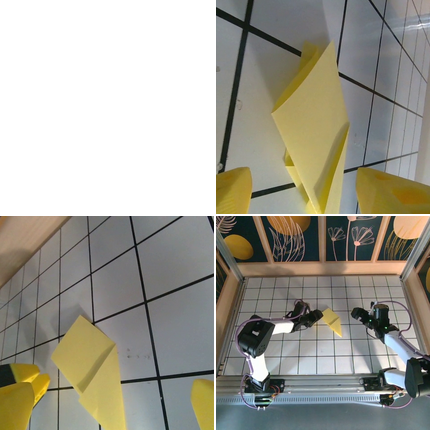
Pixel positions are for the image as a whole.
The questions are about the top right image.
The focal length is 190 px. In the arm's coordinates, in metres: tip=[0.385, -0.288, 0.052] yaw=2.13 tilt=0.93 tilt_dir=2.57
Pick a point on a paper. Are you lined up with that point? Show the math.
Paper: at (313, 134)
Where the gripper would land if lowered straight down: (251, 156)
Offset right in the picture ≈ 0.047 m
Offset up in the picture ≈ 0.006 m
Picture right, in the arm's axes = (cos(yaw), sin(yaw)) = (cos(2.13), sin(2.13)) = (-0.531, 0.848)
Picture up, in the arm's axes = (-sin(yaw), cos(yaw)) = (-0.848, -0.531)
Move = offset right × picture right + offset up × picture up = 0.047 × (-0.531, 0.848) + 0.006 × (-0.848, -0.531) = (-0.030, 0.037) m
Goal = tip + move = (0.385, -0.288) + (-0.030, 0.037) = (0.355, -0.251) m
Distance to move = √((-0.030)² + 0.037²) = 0.048 m
Lined up (within 0.02 m)? 0.048 ≥ 0.02, so no
